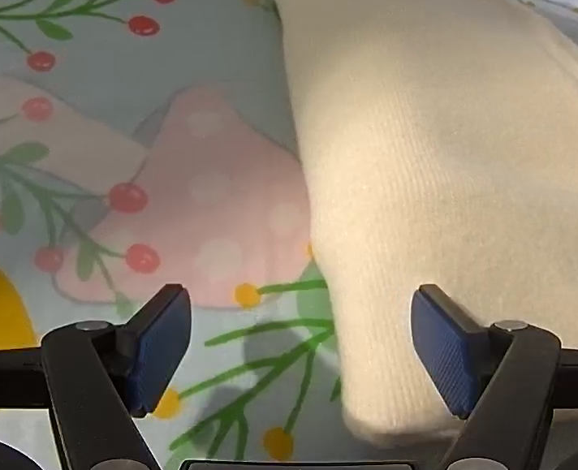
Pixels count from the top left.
pixel of the folded cream knit garment	[459, 168]
